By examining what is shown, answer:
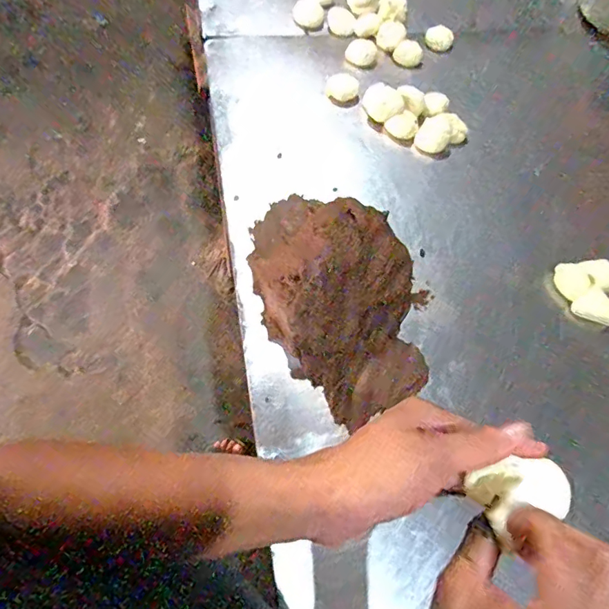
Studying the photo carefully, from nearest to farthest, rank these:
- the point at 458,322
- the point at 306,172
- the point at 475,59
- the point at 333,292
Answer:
the point at 333,292, the point at 458,322, the point at 306,172, the point at 475,59

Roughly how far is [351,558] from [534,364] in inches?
13.64

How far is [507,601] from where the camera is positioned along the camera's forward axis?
0.778 feet

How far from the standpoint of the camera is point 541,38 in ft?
3.088

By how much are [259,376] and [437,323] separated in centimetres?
26.5

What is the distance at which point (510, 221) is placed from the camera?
0.773 meters

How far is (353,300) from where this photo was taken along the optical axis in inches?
24.25

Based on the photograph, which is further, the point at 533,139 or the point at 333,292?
the point at 533,139

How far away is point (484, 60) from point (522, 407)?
2.332ft

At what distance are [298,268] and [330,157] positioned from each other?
11.71 inches

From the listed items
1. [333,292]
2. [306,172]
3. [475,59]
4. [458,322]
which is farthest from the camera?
[475,59]

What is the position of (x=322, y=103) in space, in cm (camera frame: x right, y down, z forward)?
(3.3, -37.4, 86.7)

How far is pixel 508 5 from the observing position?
0.999 m

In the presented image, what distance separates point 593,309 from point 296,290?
0.451 m

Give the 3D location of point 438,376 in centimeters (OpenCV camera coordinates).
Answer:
(17.9, 9.7, 62.4)

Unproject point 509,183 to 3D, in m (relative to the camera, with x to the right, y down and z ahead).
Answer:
(0.354, -0.209, 0.804)

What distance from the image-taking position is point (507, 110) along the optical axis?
2.837 feet

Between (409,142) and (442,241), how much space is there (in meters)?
0.209

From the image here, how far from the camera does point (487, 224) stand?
2.511 feet

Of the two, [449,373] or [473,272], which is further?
[473,272]

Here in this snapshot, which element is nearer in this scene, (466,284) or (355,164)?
(466,284)

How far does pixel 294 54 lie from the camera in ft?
3.057

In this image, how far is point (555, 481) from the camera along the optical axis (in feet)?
0.902
